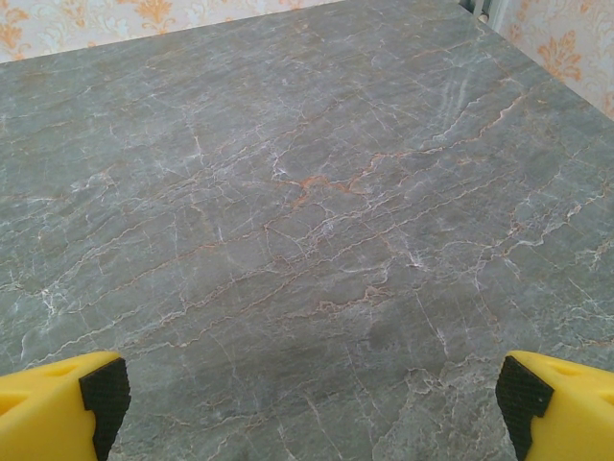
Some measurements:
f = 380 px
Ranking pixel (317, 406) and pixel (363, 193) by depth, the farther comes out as pixel (363, 193).
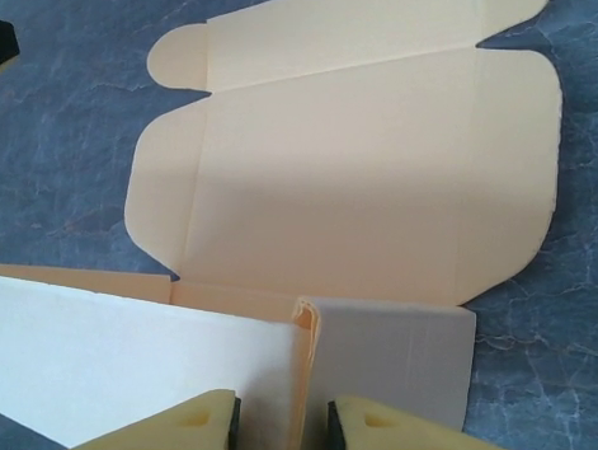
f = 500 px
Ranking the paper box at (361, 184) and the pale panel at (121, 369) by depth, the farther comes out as the paper box.
